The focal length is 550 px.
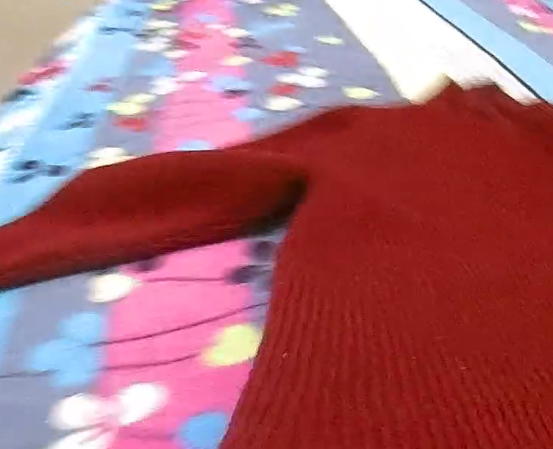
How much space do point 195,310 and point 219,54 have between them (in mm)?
576

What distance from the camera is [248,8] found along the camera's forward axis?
108.9cm

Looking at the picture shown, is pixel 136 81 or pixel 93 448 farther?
pixel 136 81

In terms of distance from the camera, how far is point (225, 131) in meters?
0.633

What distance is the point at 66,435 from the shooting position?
313 millimetres

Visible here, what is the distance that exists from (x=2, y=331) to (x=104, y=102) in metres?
0.449

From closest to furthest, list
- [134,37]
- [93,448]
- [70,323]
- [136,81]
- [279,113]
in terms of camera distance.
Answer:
[93,448], [70,323], [279,113], [136,81], [134,37]

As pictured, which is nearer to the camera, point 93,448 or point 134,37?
point 93,448

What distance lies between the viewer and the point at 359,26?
936 millimetres

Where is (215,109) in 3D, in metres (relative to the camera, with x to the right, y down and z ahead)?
(-0.076, -0.150, 0.691)

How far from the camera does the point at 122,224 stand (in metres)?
0.472

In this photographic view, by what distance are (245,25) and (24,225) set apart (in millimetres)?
648

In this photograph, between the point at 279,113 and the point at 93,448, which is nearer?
the point at 93,448

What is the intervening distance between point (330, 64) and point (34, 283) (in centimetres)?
53.2

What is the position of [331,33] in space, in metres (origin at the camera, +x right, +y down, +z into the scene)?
(0.098, -0.333, 0.908)

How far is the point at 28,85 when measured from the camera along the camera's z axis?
88.5 cm

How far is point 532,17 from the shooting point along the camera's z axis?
1021mm

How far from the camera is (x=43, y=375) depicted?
356mm

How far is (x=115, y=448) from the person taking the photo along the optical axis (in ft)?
1.000

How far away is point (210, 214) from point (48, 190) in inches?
8.90

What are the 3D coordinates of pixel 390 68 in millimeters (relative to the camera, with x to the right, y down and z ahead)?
(165, -228, 758)

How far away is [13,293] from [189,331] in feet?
0.571

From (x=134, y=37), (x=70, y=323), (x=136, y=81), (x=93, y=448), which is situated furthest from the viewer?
(x=134, y=37)
